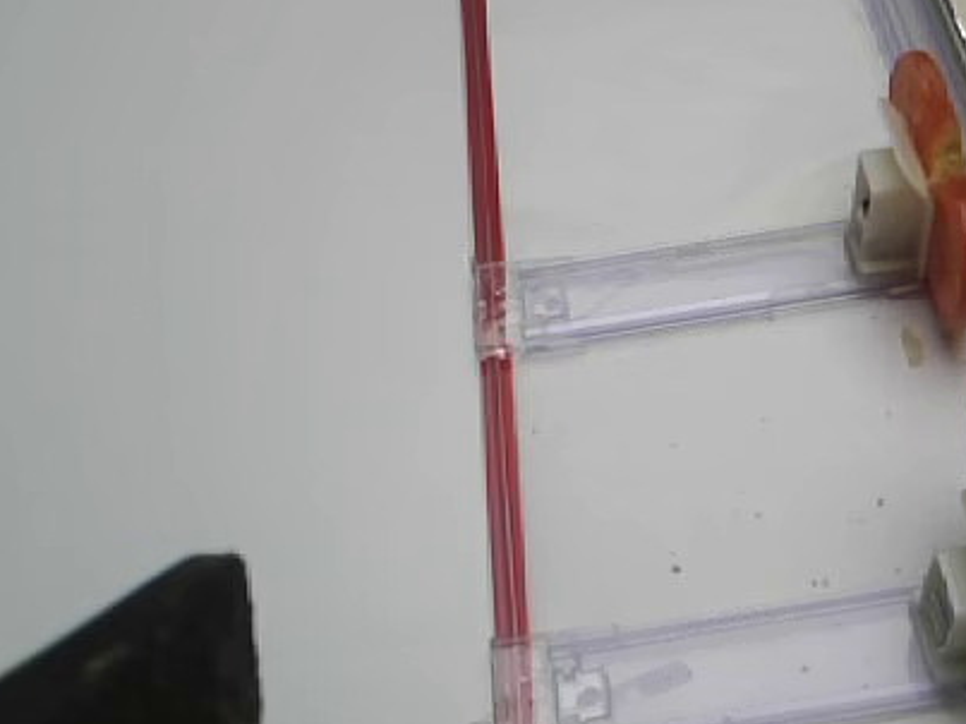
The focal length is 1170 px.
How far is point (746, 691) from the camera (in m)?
0.329
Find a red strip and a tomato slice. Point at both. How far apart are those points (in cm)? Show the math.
Red strip: at (497, 372), depth: about 39.6 cm
Tomato slice: at (962, 200), depth: about 34.8 cm
Gap across the image: about 15.3 cm
Depth gap = 39.6 - 34.8 = 4.8 cm
Total distance = sqrt(gap across the image^2 + depth gap^2) = sqrt(15.3^2 + 4.8^2) = 16.0 cm
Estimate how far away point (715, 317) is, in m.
0.402
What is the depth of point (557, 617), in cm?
34.6
